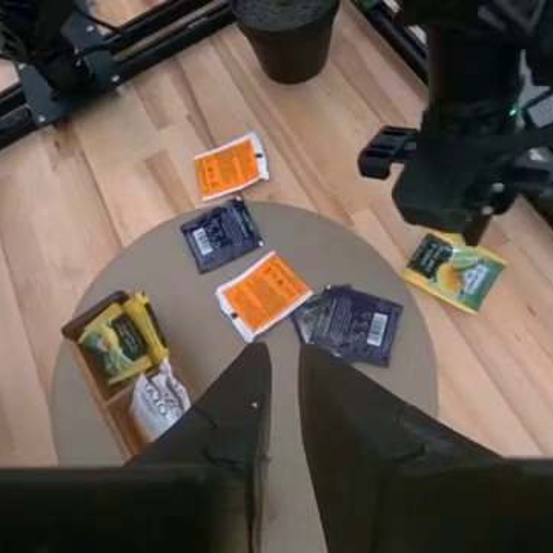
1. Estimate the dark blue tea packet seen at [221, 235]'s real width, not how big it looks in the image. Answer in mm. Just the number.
74
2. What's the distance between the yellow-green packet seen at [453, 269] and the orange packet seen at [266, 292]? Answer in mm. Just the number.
181
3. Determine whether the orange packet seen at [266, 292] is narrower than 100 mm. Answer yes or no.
yes
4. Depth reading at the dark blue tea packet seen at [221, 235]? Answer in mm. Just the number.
535
